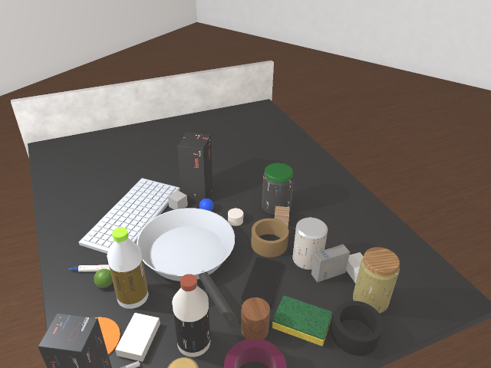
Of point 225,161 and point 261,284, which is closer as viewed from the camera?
point 261,284

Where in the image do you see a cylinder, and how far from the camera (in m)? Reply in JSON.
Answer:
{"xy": [255, 318], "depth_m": 0.880}

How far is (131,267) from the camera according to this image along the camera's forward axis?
35.89 inches

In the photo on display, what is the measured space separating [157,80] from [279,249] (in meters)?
0.829

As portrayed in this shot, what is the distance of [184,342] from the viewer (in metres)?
0.863

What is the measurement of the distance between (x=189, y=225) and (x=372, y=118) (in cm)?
218.6

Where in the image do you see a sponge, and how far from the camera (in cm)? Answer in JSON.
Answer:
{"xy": [302, 320], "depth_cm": 92.9}

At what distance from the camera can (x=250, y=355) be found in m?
0.868

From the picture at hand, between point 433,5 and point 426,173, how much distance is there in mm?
1614

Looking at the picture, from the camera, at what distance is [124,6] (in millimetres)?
3883

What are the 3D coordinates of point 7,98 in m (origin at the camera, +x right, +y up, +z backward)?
(-1.712, 0.615, -3.199)

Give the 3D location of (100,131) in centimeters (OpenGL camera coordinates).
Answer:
(-52.3, 18.9, -160.2)

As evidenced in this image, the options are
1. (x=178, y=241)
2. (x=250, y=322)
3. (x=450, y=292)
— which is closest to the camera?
(x=250, y=322)

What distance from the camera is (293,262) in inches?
43.28

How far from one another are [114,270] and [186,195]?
37.8cm

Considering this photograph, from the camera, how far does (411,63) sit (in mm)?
3691

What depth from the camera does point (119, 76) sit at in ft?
11.656

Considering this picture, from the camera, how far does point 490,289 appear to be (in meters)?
1.846

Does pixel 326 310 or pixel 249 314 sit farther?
pixel 326 310
